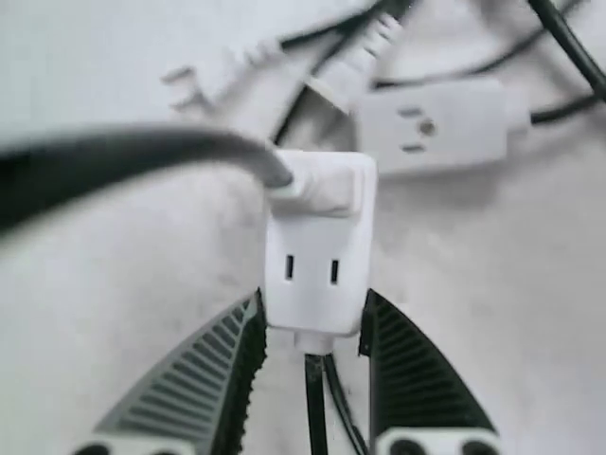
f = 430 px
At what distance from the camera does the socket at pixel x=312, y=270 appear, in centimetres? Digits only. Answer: 11.8
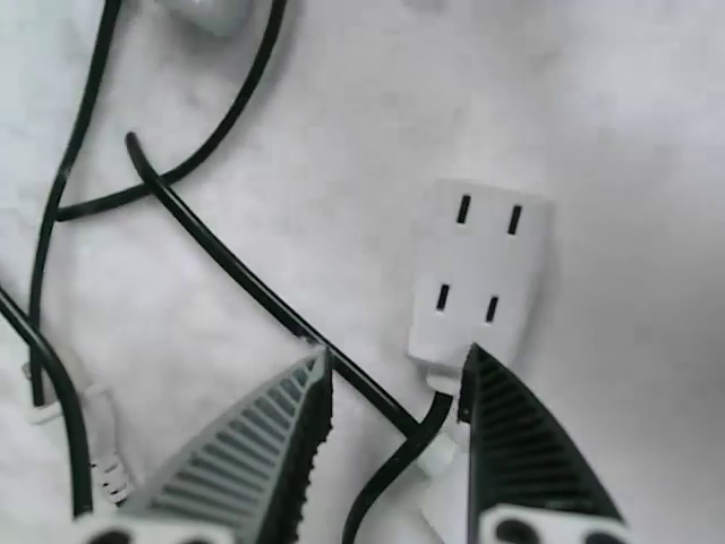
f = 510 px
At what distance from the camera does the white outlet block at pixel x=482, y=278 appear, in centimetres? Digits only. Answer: 13.5
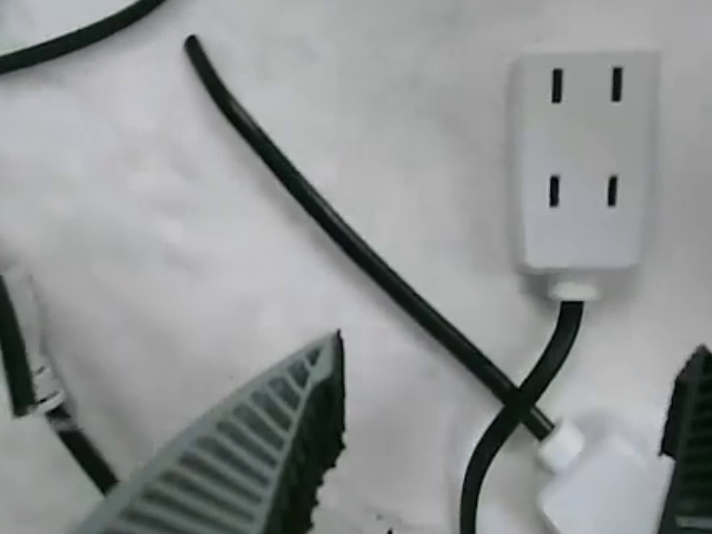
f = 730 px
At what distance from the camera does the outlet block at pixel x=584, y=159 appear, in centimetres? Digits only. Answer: 15.7
